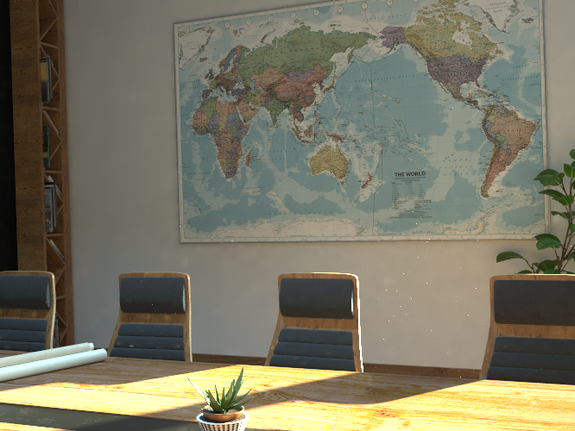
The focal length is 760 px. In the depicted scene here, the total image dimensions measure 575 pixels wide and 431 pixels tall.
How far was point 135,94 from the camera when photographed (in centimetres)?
727

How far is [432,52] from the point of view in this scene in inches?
245

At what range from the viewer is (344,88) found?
6.50 metres

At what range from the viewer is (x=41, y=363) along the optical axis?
301 centimetres

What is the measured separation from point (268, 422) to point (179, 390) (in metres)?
0.53

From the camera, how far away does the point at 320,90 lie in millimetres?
6579

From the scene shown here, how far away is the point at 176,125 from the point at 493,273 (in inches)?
123

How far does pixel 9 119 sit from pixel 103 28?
129 centimetres

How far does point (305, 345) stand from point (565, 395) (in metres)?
1.30

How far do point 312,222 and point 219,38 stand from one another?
189 centimetres

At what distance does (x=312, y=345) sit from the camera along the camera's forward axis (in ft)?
11.6

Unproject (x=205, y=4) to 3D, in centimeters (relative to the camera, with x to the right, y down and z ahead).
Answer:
(-75, -194, 698)

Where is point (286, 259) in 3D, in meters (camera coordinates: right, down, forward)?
(-0.01, 0.38, 6.74)

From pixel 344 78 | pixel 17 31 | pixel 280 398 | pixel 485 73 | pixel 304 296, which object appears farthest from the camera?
pixel 17 31

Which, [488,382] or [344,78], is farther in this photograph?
[344,78]

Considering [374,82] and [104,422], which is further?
[374,82]

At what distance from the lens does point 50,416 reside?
2.39 meters

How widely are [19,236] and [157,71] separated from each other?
2.08 metres

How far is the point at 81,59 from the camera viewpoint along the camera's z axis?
750 cm

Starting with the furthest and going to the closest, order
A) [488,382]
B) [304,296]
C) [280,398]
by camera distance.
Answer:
[304,296] > [488,382] > [280,398]

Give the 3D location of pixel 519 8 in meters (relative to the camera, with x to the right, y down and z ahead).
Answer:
(1.78, -1.60, 5.98)

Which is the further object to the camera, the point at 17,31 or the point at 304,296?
the point at 17,31

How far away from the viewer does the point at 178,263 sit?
714 cm
